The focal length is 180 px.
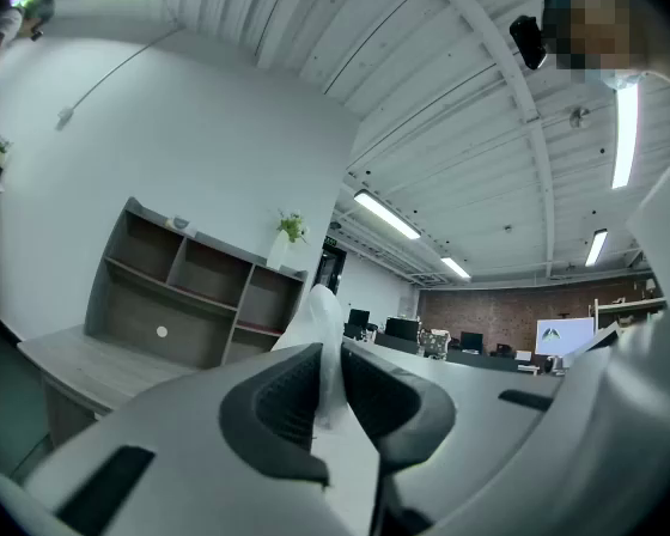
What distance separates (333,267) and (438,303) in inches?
124.49

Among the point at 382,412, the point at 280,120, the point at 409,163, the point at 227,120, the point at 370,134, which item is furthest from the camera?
the point at 409,163

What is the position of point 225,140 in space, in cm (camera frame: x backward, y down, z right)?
(-77.4, -70.6, -61.0)

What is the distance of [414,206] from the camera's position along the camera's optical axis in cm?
244.3

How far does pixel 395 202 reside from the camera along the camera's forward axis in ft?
8.21

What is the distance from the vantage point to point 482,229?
2396 millimetres

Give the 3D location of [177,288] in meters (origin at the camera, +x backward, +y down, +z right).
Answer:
(-0.564, 0.089, -0.606)

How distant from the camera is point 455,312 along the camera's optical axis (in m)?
4.28

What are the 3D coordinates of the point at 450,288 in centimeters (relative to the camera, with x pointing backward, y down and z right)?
(-447.0, 59.9, 314.8)

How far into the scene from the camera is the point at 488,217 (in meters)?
2.11

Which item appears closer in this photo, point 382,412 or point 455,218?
point 382,412

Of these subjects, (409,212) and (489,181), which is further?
(409,212)

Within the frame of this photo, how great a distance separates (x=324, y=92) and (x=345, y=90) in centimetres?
18.8

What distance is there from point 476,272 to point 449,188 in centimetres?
311.2

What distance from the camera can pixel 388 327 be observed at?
109.07 inches

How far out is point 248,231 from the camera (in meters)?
0.84

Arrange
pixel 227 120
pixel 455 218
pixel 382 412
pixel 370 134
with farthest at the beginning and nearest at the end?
pixel 455 218 > pixel 370 134 > pixel 227 120 > pixel 382 412

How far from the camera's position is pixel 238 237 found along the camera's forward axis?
0.81 m

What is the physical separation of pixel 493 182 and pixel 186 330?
9.709 feet

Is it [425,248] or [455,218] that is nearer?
[455,218]

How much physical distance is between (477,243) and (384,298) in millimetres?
2443

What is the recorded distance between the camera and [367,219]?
3012 millimetres

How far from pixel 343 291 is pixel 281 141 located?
125.67 inches
